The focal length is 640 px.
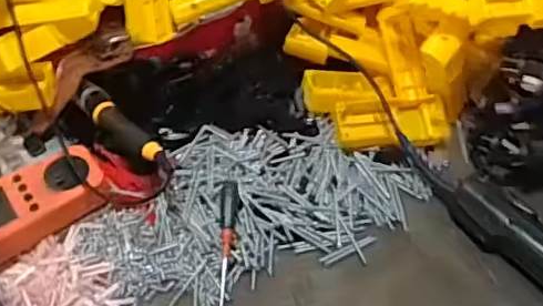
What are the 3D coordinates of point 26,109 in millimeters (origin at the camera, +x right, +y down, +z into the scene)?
(-244, -43, 631)

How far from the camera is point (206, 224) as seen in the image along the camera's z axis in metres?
0.605

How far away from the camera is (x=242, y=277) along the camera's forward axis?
0.587m

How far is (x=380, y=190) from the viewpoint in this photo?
2.100 feet

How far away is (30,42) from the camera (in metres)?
0.616

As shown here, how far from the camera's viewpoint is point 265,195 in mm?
622

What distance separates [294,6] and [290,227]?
0.287 metres

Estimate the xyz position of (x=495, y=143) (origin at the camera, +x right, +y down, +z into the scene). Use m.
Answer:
(0.228, -0.009, 0.654)

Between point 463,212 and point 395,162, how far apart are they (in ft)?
0.323

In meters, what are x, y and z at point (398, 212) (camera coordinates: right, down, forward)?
(0.124, 0.058, 0.626)

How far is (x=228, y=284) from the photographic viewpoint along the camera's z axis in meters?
0.579

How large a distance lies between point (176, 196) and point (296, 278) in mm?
140

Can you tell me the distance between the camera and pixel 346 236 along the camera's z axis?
0.606 m

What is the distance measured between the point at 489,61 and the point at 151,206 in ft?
1.285

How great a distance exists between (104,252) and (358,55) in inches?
14.18

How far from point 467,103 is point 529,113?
0.237ft

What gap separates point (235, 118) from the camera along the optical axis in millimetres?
683

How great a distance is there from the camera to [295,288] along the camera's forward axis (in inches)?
22.87
